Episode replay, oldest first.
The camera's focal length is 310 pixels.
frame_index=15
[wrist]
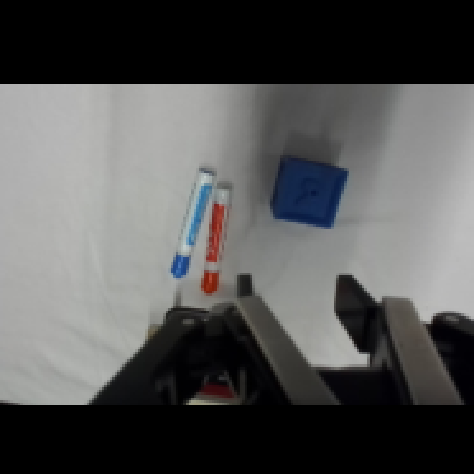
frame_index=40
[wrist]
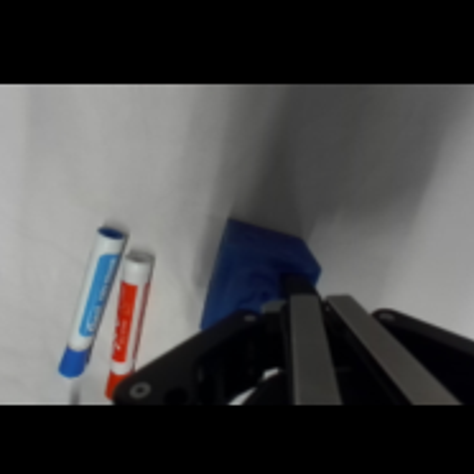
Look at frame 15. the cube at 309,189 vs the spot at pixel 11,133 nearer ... the cube at 309,189
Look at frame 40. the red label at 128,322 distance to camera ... 0.207 m
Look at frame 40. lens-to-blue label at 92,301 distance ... 0.204 m
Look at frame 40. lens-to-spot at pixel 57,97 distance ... 0.184 m
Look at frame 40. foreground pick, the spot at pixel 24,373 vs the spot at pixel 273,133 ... the spot at pixel 273,133
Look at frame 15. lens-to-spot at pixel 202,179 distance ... 0.311 m
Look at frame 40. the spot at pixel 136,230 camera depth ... 0.203 m
